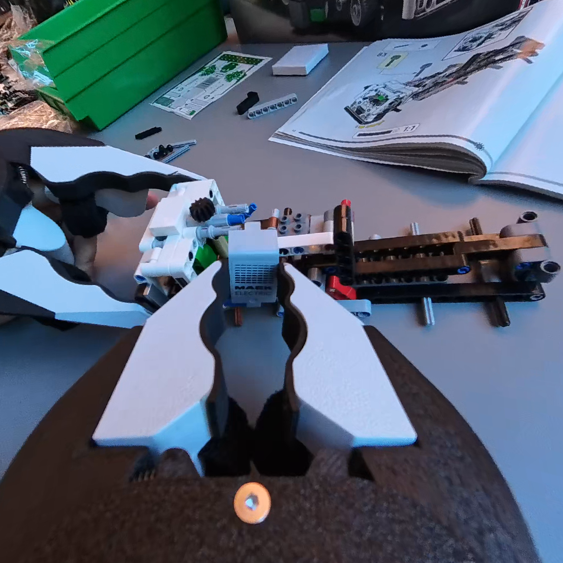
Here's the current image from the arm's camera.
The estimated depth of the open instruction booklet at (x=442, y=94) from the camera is 0.246 m.
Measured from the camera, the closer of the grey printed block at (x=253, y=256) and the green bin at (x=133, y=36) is the grey printed block.
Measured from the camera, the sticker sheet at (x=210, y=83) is 0.425 m away.
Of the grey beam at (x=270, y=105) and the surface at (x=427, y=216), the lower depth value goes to the surface at (x=427, y=216).
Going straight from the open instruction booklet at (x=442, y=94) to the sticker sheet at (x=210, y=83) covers 0.313 m.
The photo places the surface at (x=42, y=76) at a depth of 0.396 m.
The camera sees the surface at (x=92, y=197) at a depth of 0.190 m.
